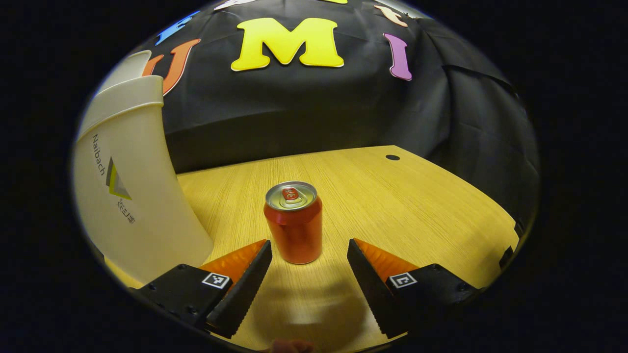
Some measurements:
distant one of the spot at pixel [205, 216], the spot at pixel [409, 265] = the spot at pixel [205, 216]
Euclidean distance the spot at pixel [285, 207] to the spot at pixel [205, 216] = 0.227 metres
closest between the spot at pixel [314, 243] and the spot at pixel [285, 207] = the spot at pixel [285, 207]
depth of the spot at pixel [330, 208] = 0.268 metres
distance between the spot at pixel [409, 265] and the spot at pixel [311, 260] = 0.118 metres
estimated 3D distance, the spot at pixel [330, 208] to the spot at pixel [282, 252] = 0.132 metres
